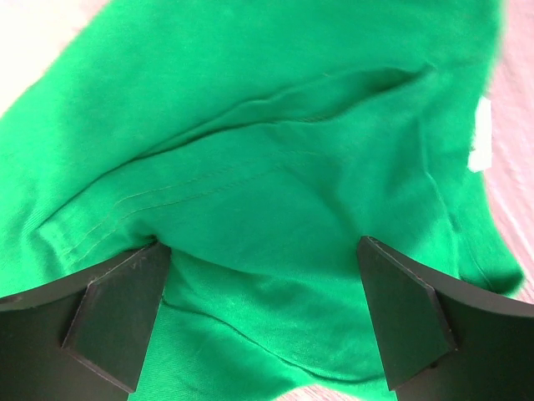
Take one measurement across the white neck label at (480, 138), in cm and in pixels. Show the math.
Real size ≈ 3.3 cm
Opposite edges: (480, 100), (480, 171)
Size in pixels = 171 − 100 = 71 px
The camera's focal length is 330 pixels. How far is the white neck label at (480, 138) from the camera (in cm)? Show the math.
Distance from the camera = focal length × real size ÷ size in pixels = 330 × 3.3 ÷ 71 = 15.3 cm
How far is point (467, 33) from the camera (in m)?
0.131
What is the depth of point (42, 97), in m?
0.118
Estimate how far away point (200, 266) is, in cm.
14.2
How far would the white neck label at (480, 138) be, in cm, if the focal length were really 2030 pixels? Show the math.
Distance from the camera = focal length × real size ÷ size in pixels = 2030 × 3.3 ÷ 71 = 94.4 cm
